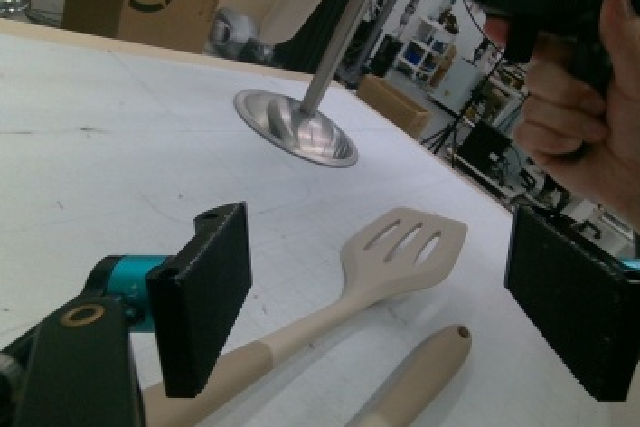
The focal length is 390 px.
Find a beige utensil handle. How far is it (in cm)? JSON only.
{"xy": [442, 353], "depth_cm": 22.7}
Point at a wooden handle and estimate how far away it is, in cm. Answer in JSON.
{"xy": [244, 364], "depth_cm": 16.3}
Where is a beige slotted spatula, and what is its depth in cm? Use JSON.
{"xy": [402, 252], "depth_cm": 27.7}
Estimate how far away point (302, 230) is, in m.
0.286
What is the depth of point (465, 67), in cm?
458.8
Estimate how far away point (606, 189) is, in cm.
25.1
